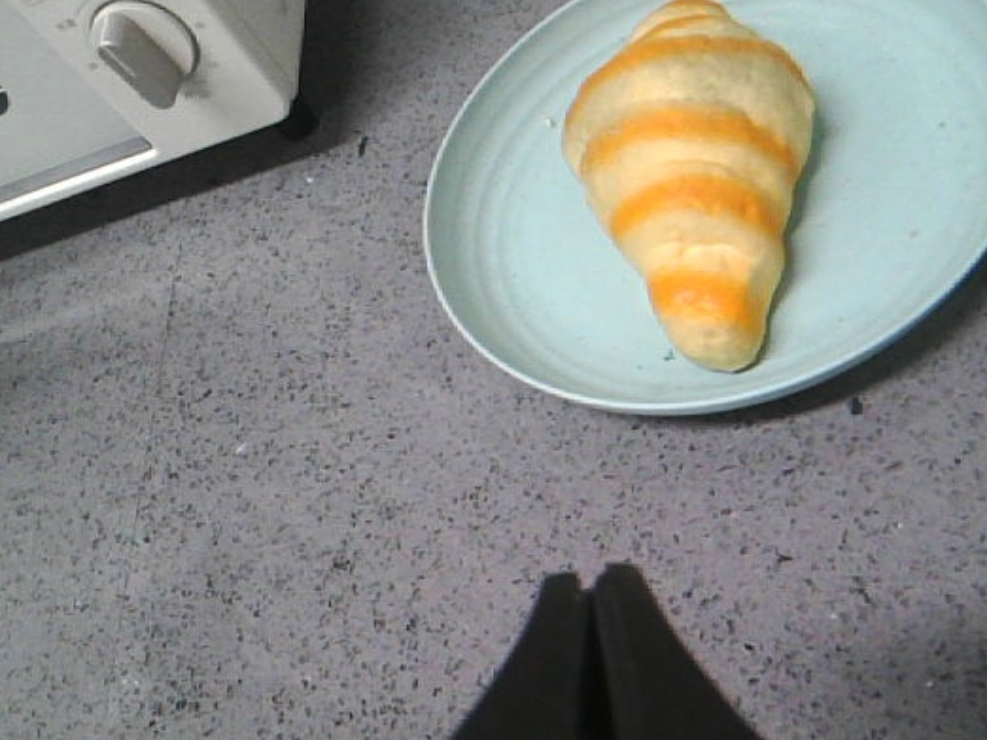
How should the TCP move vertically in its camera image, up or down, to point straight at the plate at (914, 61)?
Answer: up
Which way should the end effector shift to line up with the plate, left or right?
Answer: right
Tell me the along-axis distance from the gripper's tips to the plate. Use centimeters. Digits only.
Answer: 23.5
